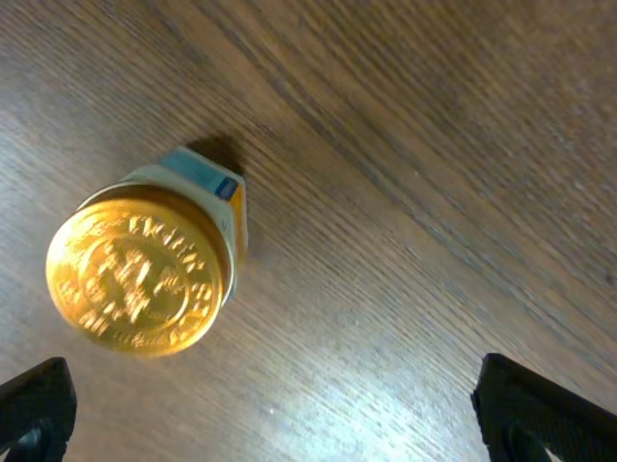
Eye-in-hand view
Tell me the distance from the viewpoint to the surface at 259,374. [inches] 6.4
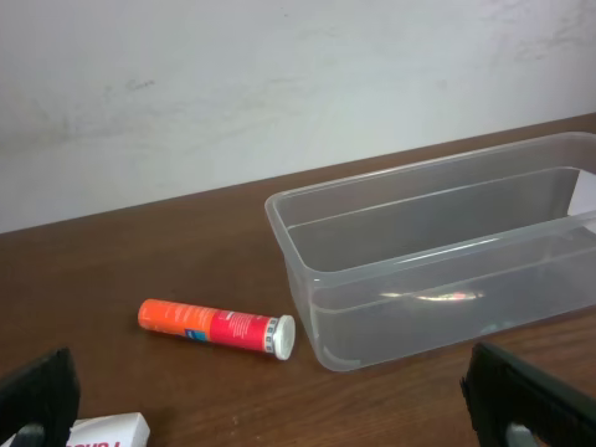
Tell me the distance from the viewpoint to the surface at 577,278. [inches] 12.8
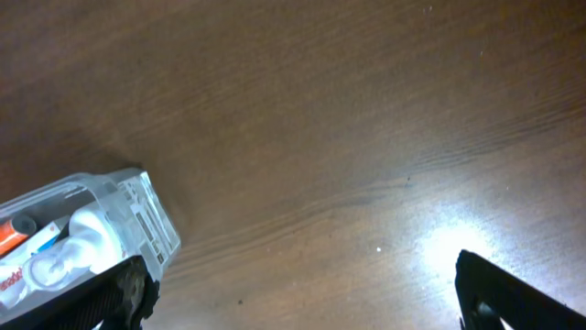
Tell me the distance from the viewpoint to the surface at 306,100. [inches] 12.8
